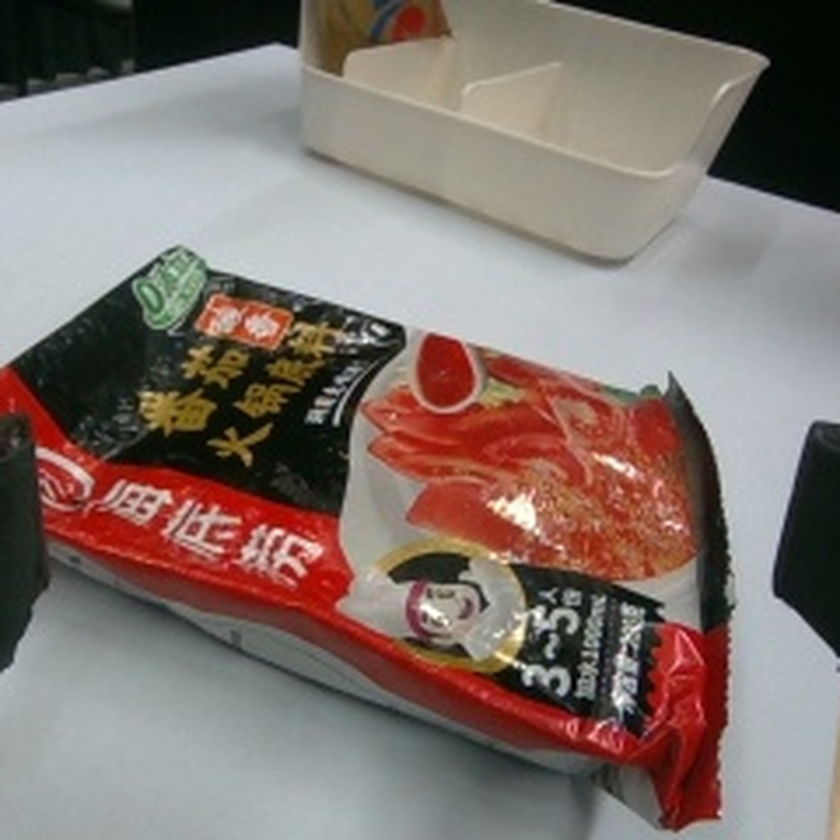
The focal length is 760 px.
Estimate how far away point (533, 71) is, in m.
0.441
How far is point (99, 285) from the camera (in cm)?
31.4
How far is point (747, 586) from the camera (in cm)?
22.5
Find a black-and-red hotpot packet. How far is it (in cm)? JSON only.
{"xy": [414, 509], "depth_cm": 19.1}
